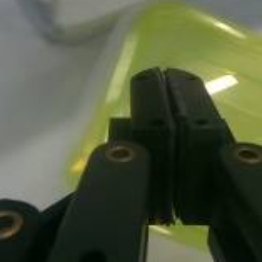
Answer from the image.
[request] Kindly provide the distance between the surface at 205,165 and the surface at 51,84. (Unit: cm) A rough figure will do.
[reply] Straight line: 14 centimeters.
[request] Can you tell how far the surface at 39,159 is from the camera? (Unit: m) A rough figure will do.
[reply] 0.19 meters.
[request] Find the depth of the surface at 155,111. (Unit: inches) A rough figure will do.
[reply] Around 4 inches.
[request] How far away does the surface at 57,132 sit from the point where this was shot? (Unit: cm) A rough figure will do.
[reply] Looks like 19 centimeters.
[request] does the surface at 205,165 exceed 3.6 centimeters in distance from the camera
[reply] yes
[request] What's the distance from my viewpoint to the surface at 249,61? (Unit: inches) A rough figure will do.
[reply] It's roughly 7 inches from the lens.
